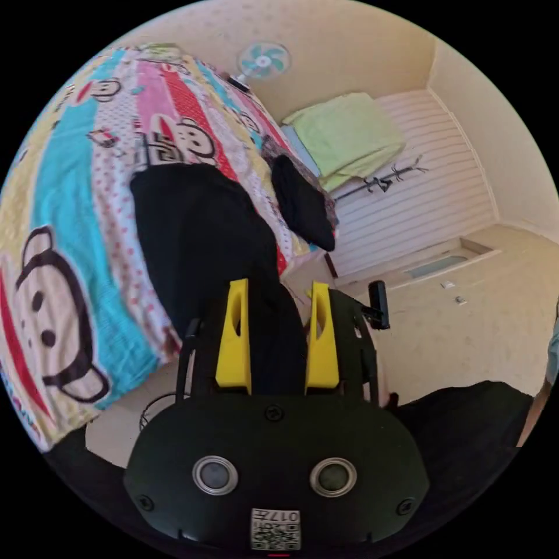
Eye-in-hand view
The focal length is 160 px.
<question>depth from camera for the spot at pixel x=233, y=386
(Unit: meters)</question>
<answer>0.06 m.</answer>
<question>What's the additional depth of the spot at pixel x=377, y=269 compared with the spot at pixel x=372, y=174, in meters?</question>
<answer>0.58 m.</answer>
<question>Which sits further from the lens, the spot at pixel x=259, y=413 or the spot at pixel x=391, y=200?</question>
<answer>The spot at pixel x=391, y=200.</answer>
<question>Find the distance between the spot at pixel x=372, y=174 and the spot at pixel x=394, y=176. (Unit: meters)</question>
<answer>0.28 m.</answer>
<question>Camera distance of the spot at pixel x=394, y=176, in meters?</question>
<answer>1.45 m.</answer>
